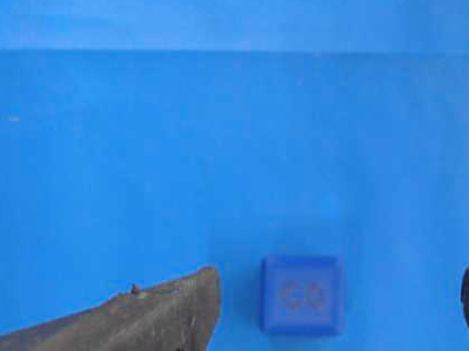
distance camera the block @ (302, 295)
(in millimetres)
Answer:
334 mm
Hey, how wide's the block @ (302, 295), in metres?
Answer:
0.04 m
